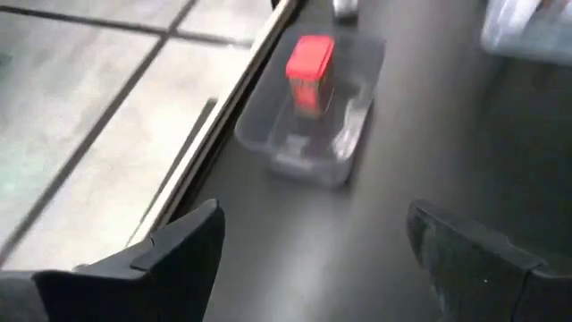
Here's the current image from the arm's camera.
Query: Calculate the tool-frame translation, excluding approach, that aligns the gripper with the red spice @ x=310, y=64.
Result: 1.6 cm to the right; 4.8 cm up
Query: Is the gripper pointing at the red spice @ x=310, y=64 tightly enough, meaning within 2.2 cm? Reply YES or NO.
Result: NO
